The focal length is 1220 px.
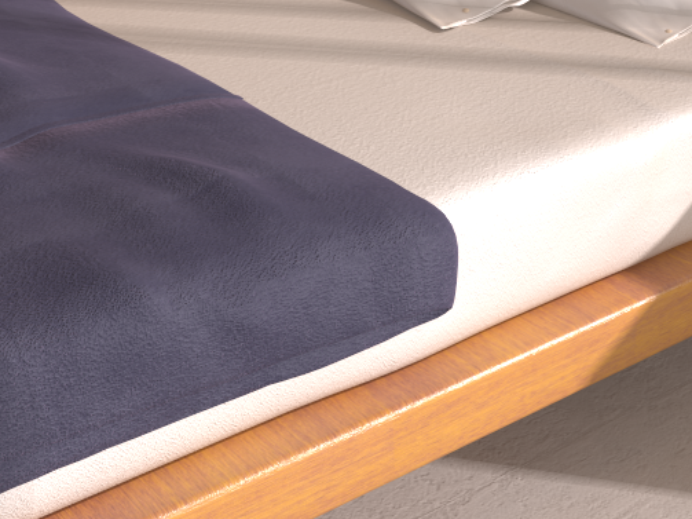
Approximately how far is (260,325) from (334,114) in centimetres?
59

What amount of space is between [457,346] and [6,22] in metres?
1.21

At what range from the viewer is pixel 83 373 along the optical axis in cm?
145

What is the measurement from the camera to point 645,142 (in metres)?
1.94

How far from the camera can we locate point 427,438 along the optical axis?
180cm

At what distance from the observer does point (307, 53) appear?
2332 millimetres

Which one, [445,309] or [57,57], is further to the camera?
[57,57]

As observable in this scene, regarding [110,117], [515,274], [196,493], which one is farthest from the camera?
[110,117]

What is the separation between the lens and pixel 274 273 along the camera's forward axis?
5.16 feet

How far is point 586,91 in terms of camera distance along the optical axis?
82.3 inches

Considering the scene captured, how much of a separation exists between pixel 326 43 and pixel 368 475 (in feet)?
3.15

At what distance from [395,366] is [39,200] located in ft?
1.84

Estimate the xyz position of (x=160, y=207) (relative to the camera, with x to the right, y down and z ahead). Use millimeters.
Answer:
(-251, -70, 1668)

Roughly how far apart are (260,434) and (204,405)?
0.15m

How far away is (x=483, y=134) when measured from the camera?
1.95 m

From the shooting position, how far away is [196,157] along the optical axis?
1.84 m

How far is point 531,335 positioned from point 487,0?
862mm

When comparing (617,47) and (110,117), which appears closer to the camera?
(110,117)

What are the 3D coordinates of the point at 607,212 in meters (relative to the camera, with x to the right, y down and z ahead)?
(0.42, -0.07, 1.94)

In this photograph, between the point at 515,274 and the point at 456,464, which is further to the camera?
the point at 456,464

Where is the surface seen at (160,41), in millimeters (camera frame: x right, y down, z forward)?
(-361, -421, 2429)

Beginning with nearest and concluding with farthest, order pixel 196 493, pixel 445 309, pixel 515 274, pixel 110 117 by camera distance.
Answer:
pixel 196 493 → pixel 445 309 → pixel 515 274 → pixel 110 117

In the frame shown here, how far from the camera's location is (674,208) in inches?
80.2
